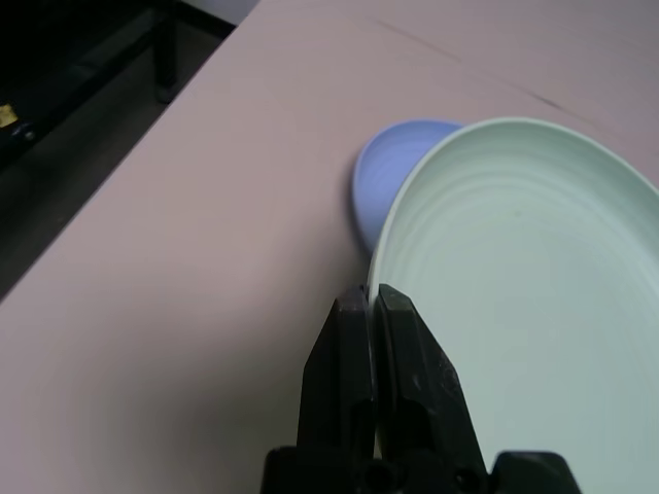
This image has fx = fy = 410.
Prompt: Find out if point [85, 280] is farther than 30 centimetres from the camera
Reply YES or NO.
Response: NO.

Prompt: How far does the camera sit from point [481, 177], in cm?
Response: 16.0

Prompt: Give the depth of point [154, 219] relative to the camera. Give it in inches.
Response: 9.3

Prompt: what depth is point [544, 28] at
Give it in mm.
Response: 571

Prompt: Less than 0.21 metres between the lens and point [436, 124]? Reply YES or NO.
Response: NO.

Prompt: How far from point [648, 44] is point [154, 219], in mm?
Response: 826

